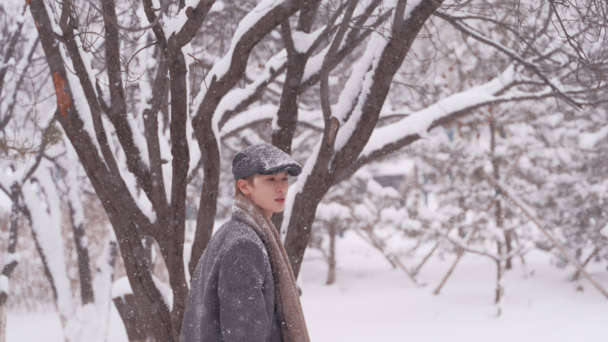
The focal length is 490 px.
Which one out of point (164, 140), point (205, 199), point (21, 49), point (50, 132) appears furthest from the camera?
point (21, 49)

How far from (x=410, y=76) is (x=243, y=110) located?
12.0 feet

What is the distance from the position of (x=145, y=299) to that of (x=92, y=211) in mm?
8584

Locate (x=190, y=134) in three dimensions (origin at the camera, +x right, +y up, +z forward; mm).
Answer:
(-962, 311, 4195)

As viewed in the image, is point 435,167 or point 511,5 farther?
point 435,167

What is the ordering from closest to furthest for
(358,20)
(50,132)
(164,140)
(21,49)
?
(358,20)
(164,140)
(50,132)
(21,49)

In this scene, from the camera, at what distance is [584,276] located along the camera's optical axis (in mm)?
9823

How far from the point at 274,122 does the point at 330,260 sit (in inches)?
345

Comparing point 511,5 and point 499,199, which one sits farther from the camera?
point 499,199

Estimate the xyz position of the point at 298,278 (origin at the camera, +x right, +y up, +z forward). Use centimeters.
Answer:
(-5, -87, 402)

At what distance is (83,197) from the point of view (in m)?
11.3

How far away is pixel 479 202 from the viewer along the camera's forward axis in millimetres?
9904

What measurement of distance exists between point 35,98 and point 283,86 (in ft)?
5.47

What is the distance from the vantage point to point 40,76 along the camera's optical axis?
7659mm

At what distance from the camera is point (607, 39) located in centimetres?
542

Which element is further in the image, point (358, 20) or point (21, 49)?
point (21, 49)

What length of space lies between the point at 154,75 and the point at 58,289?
359cm

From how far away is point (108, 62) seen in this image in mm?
3127

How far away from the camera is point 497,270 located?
30.9 ft

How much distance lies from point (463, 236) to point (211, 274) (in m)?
8.95

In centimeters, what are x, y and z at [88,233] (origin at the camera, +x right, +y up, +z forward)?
(-488, -142, 1114)

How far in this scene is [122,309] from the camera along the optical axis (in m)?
4.40

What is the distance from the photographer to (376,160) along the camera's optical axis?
8.75 meters
